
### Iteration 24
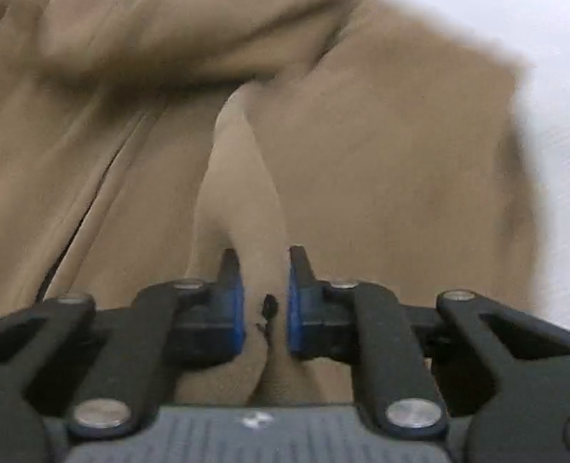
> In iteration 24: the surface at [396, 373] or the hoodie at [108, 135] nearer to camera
Of the surface at [396, 373] and the hoodie at [108, 135], nearest the camera position is the surface at [396, 373].
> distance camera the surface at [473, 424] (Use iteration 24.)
Seen from the camera, the surface at [473, 424] lies at a depth of 5.9 cm.

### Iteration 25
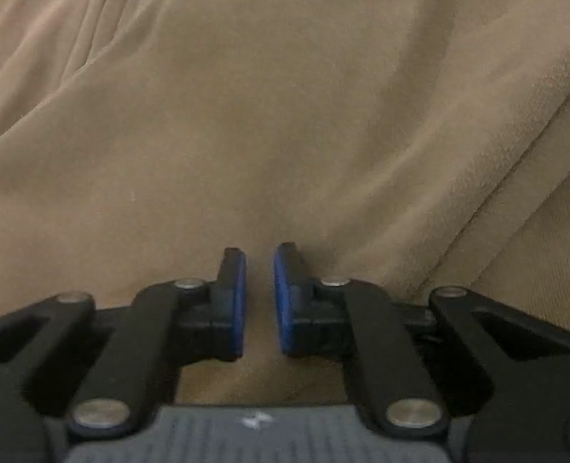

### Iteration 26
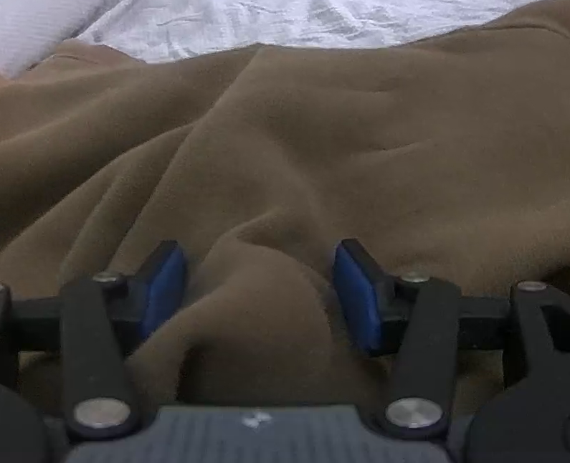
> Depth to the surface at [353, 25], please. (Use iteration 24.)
The camera's distance to the surface at [353, 25] comes out to 42.4 cm.

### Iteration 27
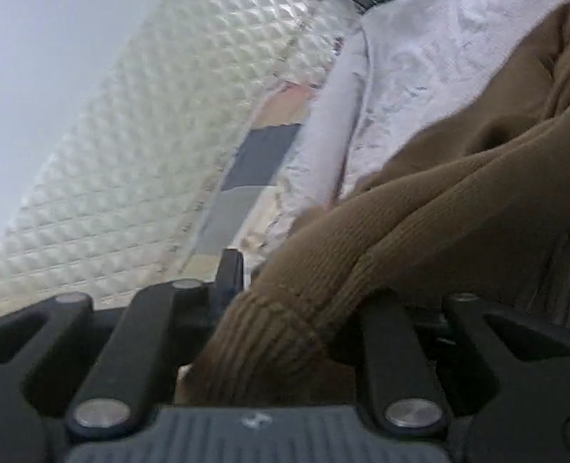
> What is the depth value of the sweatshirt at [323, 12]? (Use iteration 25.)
The camera's distance to the sweatshirt at [323, 12] comes out to 15.6 cm.
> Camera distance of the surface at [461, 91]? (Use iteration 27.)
The surface at [461, 91] is at a depth of 72.1 cm.
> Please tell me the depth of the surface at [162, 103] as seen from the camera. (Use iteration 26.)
The surface at [162, 103] has a depth from the camera of 19.5 cm.
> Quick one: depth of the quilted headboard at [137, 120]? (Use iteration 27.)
The depth of the quilted headboard at [137, 120] is 122.9 cm.
